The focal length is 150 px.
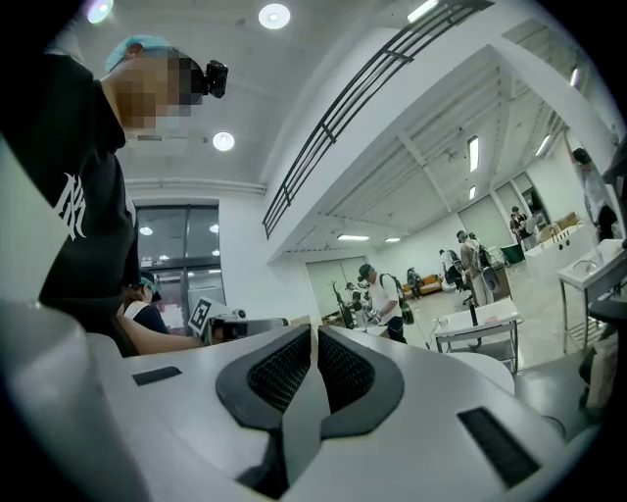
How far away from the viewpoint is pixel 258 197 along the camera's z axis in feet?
14.95

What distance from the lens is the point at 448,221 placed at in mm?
4553

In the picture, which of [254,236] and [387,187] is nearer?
[387,187]

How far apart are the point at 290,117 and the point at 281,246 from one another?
3.03 m

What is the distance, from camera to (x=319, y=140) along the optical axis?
211.7cm

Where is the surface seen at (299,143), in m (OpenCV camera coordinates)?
(-0.344, -2.475, 2.865)

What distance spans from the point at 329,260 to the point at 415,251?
380.1 cm

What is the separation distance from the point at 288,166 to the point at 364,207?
2.08m

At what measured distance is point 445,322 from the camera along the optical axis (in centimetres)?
92.9

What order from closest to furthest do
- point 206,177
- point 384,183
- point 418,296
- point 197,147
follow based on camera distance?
point 384,183 → point 197,147 → point 206,177 → point 418,296

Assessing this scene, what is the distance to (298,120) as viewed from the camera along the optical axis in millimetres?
2769

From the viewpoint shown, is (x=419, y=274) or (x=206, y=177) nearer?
(x=206, y=177)

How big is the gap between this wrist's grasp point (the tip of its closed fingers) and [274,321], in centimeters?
13.8

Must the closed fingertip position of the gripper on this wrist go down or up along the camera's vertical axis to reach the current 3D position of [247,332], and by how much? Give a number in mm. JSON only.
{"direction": "down", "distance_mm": 76}

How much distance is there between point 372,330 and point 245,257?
340.1 cm

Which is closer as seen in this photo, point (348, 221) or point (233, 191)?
point (348, 221)

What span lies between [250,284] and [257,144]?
3.84m

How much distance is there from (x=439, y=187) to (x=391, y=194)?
1185 millimetres

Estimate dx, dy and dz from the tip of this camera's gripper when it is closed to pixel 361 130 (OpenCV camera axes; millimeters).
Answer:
(533, -1417, 1215)

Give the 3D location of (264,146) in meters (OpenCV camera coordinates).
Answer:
(-1.468, -3.109, 3.618)

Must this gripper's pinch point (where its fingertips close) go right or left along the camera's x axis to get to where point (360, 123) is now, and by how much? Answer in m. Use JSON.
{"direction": "right", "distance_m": 0.523}

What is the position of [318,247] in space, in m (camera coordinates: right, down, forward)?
(0.140, -0.198, 4.822)

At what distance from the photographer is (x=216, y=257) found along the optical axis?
3431 millimetres

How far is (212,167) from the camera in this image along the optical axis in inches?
138.93

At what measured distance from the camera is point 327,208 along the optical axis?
109.27 inches

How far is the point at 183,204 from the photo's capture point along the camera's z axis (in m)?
3.40

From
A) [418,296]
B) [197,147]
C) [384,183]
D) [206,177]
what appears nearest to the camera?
[384,183]
